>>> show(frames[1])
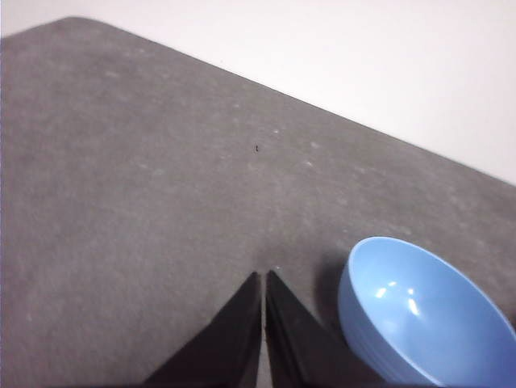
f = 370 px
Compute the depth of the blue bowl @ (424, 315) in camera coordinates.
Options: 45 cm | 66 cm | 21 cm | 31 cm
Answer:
31 cm
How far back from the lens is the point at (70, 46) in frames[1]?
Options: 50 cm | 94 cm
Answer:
50 cm
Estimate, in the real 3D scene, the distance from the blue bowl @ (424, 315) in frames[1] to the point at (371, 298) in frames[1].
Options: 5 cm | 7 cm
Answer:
5 cm
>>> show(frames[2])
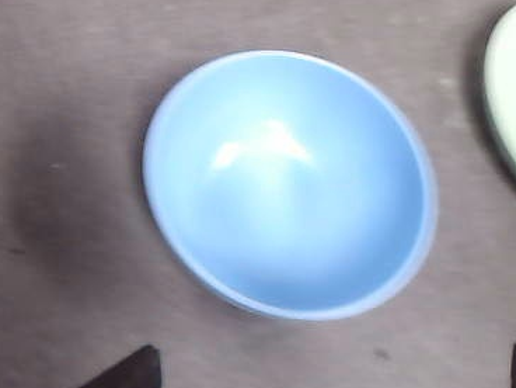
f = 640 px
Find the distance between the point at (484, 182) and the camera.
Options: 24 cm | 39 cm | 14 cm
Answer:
39 cm
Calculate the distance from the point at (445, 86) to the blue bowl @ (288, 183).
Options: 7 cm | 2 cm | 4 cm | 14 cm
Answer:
14 cm
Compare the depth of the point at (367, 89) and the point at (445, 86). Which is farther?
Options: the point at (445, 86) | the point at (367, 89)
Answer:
the point at (445, 86)
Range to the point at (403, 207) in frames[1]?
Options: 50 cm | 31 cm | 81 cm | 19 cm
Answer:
50 cm
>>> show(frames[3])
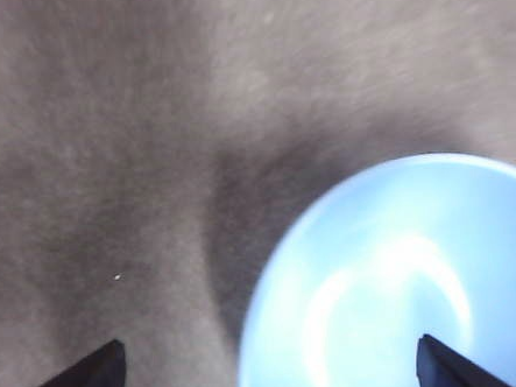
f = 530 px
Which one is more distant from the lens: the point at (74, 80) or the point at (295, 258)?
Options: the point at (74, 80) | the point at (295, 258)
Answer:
the point at (74, 80)
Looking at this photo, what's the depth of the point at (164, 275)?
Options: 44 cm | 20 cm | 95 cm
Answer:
20 cm
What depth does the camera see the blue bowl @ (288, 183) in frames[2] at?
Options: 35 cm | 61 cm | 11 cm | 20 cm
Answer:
35 cm
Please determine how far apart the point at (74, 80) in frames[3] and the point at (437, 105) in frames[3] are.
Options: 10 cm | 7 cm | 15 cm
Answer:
15 cm
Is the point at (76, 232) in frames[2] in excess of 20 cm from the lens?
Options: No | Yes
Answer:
Yes
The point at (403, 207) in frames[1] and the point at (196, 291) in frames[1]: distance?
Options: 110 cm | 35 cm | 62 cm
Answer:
35 cm
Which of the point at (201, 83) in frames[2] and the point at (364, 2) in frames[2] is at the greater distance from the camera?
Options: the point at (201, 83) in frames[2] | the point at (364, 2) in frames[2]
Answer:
the point at (364, 2) in frames[2]
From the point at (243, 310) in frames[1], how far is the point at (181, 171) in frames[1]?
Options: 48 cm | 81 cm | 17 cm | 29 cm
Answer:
29 cm
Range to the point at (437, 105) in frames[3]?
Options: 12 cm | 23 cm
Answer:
23 cm
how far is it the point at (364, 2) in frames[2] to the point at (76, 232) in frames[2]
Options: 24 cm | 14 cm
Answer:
24 cm
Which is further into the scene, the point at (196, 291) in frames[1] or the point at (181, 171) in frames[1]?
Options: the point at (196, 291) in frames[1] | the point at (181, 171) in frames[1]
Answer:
the point at (181, 171) in frames[1]
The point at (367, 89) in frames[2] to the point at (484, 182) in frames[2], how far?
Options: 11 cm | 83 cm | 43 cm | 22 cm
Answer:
11 cm
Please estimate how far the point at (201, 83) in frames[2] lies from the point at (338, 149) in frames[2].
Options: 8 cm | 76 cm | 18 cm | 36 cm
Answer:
8 cm
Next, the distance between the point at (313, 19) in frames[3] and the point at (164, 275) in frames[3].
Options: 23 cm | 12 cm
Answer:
12 cm
